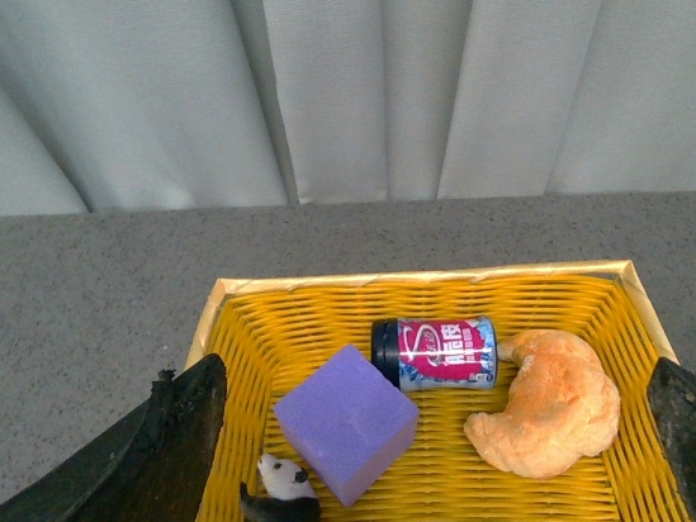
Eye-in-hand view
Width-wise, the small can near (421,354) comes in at 0.041 metres.
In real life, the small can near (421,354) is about 0.076 metres long.
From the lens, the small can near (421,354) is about 0.307 metres away.
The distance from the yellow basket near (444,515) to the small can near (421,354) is 0.095 metres.
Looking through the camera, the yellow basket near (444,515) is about 0.297 metres away.
